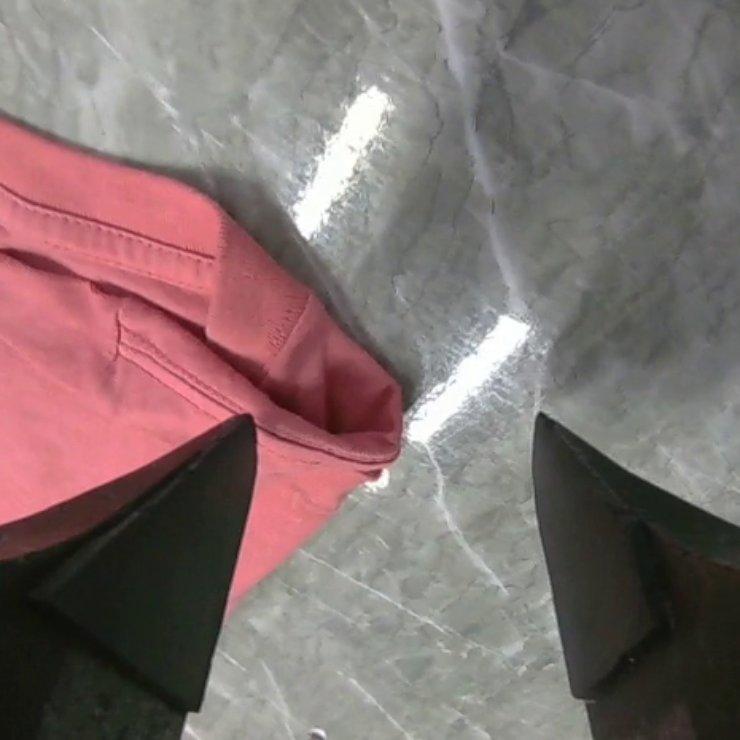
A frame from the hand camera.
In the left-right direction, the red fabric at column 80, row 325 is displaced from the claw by 9 centimeters to the left.
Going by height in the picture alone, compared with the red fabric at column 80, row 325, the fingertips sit lower.
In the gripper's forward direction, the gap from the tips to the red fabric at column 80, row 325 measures 4 centimeters.
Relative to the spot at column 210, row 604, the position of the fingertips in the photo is higher.
